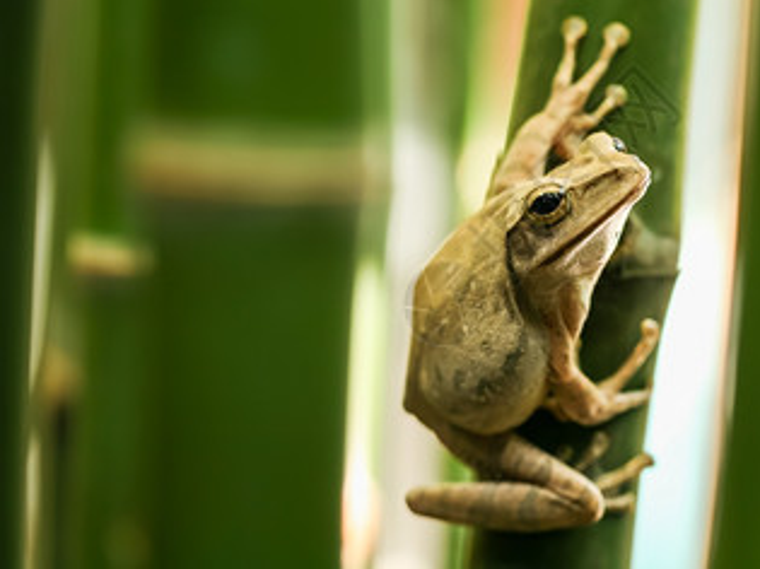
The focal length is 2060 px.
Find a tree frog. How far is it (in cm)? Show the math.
Location: (529, 317)
Edges: (495, 529), (577, 18)
Size in pixels = √((577 - 495)² + (529 - 18)²) = 518 px
True size ≈ 8.1 cm
Depth = focal length × true size / size in pixels = 2060 × 8.1 / 518 = 32.2 cm
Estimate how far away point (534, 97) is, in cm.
30.3
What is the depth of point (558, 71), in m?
0.30
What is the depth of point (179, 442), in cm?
34.6
